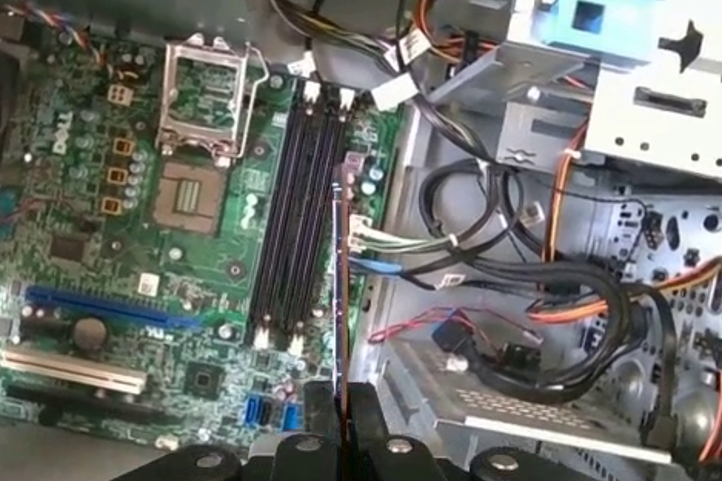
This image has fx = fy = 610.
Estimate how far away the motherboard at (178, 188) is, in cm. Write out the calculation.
Physical size ≈ 24.5 cm
Opposite edges: (131, 440), (206, 47)
Size in the image = √((206 - 131)² + (440 - 47)²) = 400 px
Distance = focal length · physical size / size in the image = 610 · 24.5 / 400 = 37.4 cm
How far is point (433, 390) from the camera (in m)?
0.29
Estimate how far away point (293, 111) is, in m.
0.37
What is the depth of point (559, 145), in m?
0.33
